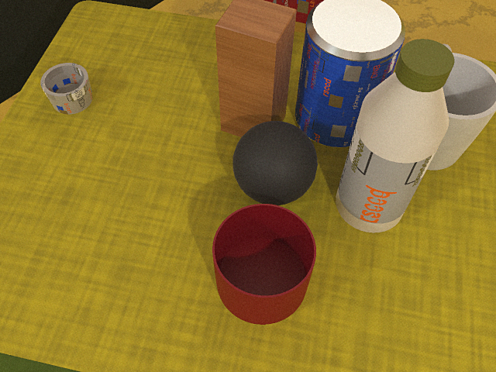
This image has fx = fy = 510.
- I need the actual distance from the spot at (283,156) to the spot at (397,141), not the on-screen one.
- Roughly 8.7 centimeters.
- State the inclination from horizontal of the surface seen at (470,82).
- Roughly 87°.
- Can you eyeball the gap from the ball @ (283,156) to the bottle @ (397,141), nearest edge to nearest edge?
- Roughly 2.0 centimeters.
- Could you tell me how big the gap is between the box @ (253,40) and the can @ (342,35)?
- Roughly 0.8 centimeters.
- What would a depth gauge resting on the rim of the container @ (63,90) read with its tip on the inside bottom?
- Roughly 2.2 centimeters.
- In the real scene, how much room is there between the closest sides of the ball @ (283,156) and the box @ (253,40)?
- Roughly 0.8 centimeters.
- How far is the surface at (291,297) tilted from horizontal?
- Roughly 90°.
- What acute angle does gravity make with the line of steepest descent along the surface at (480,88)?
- Roughly 3°.
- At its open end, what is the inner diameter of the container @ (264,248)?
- Roughly 6.6 centimeters.
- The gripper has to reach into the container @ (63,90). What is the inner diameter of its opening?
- Roughly 3.5 centimeters.
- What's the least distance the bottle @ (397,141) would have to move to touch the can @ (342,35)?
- Roughly 2.8 centimeters.
